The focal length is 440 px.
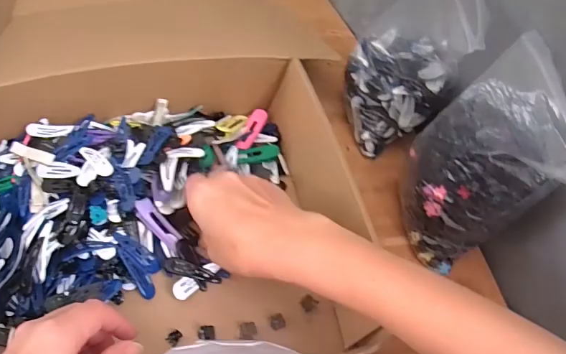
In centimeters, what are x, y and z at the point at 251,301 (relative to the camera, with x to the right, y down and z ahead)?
(-2.5, 9.8, 33.9)

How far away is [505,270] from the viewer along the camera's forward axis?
0.412 meters

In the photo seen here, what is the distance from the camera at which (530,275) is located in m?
0.375

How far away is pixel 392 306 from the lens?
23.0 centimetres

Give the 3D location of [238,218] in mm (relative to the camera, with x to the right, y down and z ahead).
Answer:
(-28, 26, 274)

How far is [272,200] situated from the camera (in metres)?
0.290

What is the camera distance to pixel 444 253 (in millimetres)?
393

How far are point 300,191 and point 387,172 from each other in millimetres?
109

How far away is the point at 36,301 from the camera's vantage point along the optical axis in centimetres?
28.8

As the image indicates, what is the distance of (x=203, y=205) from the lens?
297 mm

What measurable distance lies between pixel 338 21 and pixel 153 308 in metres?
0.497

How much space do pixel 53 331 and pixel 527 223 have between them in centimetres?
40.4

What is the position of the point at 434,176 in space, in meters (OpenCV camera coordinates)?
(0.130, -0.004, 0.368)

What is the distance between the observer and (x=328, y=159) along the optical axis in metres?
0.353

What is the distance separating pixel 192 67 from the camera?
0.433 metres
